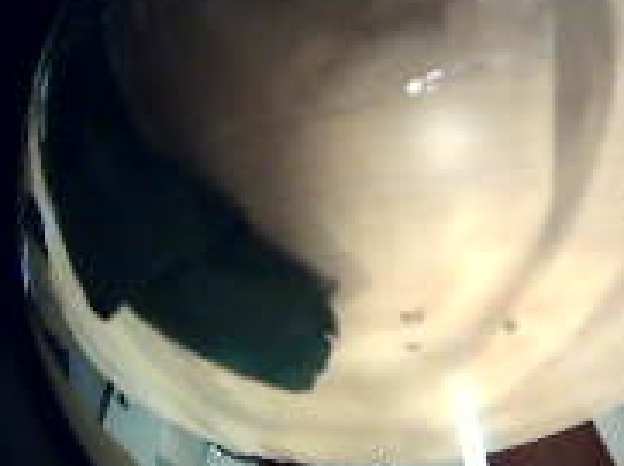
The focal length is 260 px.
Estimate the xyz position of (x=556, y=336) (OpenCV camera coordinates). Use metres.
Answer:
(0.095, 0.051, 0.073)

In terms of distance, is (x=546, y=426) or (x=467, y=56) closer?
(x=467, y=56)

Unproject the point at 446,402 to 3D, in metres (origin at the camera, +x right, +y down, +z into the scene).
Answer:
(0.059, 0.096, 0.119)

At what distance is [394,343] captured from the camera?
0.094m

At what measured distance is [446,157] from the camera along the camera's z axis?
52 millimetres

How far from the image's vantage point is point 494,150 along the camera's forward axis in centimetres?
4.6

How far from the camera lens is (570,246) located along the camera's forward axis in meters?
0.051

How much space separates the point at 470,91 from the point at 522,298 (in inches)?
2.80

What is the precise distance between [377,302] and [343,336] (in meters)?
0.024

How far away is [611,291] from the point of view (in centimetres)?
5.3

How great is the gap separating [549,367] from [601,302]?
0.053m

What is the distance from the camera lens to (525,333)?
0.076 meters

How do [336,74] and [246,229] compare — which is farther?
[246,229]

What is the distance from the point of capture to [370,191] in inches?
2.49

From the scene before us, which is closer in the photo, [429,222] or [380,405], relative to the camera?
[429,222]

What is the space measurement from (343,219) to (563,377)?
0.516 ft

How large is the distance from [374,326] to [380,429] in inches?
4.70

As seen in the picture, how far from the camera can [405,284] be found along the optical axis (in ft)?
0.249

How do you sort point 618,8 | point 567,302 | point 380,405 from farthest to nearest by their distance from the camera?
1. point 380,405
2. point 567,302
3. point 618,8

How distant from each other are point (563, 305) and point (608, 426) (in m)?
1.545

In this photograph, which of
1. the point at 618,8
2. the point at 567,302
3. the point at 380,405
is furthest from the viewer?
the point at 380,405

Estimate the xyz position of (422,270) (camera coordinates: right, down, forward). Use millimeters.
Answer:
(30, 12, 71)

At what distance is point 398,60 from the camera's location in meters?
0.046
